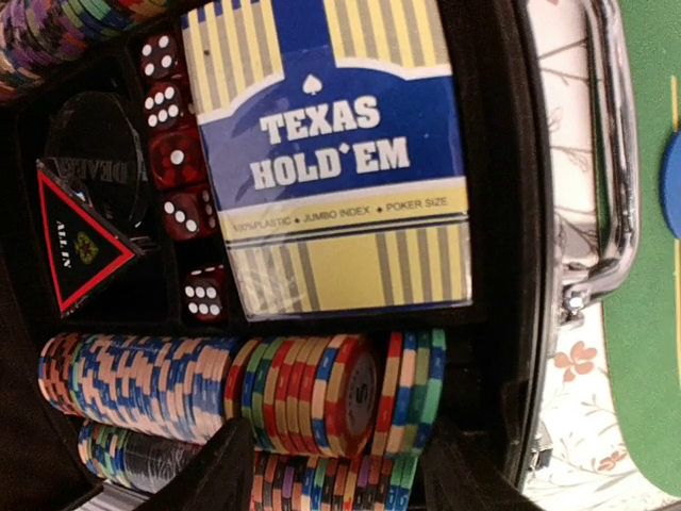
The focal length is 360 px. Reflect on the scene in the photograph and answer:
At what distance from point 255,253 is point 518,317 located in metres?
0.07

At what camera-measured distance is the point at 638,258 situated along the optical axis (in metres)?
0.10

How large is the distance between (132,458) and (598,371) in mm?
195

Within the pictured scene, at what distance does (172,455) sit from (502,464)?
120mm

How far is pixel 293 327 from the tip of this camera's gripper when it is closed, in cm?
3.4

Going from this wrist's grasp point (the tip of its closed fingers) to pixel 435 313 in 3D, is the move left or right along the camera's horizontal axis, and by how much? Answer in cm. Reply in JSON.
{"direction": "right", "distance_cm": 2.6}

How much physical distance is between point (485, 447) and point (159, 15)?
6.70 inches

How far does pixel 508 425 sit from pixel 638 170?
0.284ft

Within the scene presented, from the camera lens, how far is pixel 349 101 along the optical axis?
7.9cm

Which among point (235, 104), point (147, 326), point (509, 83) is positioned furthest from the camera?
point (147, 326)

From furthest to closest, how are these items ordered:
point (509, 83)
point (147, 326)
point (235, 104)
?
point (147, 326) → point (235, 104) → point (509, 83)

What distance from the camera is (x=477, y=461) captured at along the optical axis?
6.6 centimetres

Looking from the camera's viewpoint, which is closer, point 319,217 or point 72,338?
point 319,217

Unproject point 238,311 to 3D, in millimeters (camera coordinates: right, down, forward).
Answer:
(-30, 18, 106)

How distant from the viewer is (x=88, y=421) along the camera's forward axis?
0.13 meters

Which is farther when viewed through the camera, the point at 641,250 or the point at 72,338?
the point at 72,338

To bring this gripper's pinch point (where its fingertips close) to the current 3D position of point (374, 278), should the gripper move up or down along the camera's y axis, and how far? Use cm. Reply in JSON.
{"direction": "up", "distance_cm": 4.5}

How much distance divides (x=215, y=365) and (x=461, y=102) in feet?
0.32

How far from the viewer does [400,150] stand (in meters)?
0.08

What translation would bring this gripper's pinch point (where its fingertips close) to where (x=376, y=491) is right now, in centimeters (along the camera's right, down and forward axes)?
(1.2, 2.5, 0.5)

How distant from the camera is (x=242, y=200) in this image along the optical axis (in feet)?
0.30

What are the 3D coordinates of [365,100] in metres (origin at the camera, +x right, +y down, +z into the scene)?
(0.006, -0.035, 0.078)

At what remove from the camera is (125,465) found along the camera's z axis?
0.395ft

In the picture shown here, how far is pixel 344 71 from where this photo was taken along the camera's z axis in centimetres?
7.7

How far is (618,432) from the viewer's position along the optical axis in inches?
4.62

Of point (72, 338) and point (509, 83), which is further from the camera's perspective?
point (72, 338)

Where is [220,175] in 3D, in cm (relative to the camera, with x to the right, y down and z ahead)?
(-3.1, -2.0, 9.1)
